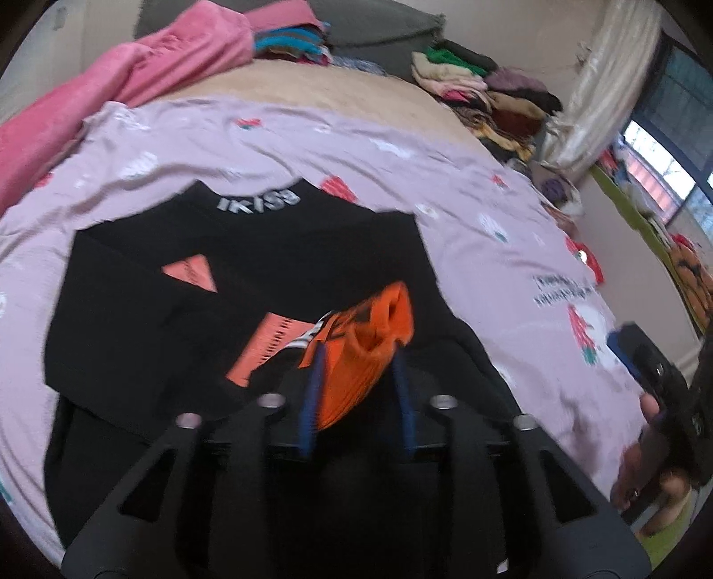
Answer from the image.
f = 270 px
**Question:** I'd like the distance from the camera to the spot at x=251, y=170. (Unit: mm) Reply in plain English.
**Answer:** The spot at x=251, y=170 has a depth from the camera of 333 mm.

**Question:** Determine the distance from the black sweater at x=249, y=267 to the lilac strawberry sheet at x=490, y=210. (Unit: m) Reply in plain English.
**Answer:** The Euclidean distance from the black sweater at x=249, y=267 to the lilac strawberry sheet at x=490, y=210 measures 0.459 m.

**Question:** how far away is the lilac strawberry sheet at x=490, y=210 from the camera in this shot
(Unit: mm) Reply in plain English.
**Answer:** Along the camera's viewing axis, the lilac strawberry sheet at x=490, y=210 is 485 mm out.

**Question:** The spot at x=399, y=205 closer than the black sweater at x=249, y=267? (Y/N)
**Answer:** N

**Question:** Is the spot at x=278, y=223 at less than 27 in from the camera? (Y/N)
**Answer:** Y

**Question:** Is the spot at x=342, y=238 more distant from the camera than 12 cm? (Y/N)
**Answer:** Y

